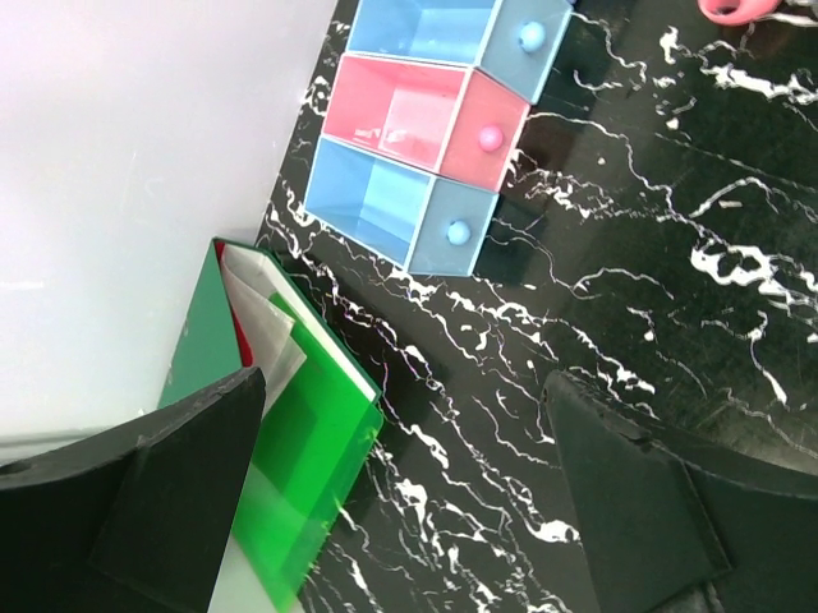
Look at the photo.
- depth of the pink bin located at (418, 121) (cm): 46.9
